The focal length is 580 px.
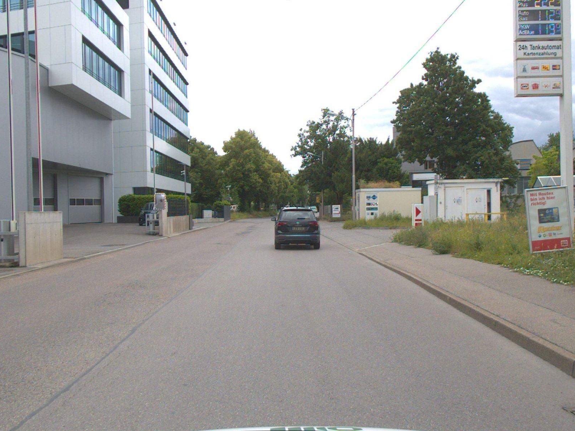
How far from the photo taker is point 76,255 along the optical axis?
1941 cm

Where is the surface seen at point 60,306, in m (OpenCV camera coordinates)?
(-3.67, 1.40, 9.39)

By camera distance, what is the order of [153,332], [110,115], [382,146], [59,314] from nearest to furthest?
1. [153,332]
2. [59,314]
3. [110,115]
4. [382,146]

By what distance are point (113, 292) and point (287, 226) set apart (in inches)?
459

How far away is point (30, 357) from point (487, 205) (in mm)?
40352

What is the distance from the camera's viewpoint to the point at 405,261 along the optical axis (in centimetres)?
1548

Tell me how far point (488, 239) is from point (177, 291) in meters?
8.69

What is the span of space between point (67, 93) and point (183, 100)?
37.9m

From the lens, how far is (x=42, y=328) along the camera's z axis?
7651mm

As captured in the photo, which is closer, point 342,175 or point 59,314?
point 59,314

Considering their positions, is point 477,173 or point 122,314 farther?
point 477,173

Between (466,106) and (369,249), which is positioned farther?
(466,106)

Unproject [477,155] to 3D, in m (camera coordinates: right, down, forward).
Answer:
(15.91, -4.79, 48.56)

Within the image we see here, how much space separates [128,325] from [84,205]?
129ft

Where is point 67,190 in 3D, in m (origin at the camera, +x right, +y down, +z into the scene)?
(-16.21, -1.75, 42.67)

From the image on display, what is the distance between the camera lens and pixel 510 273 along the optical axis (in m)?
11.3

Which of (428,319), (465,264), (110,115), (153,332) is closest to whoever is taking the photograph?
(153,332)

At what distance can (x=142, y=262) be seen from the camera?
17.5 metres

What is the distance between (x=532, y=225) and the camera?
38.8 ft

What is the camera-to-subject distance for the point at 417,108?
49.7 m

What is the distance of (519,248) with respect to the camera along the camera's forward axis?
14.0 metres

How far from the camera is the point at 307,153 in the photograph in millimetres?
74137

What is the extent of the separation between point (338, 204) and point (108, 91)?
38.9 metres
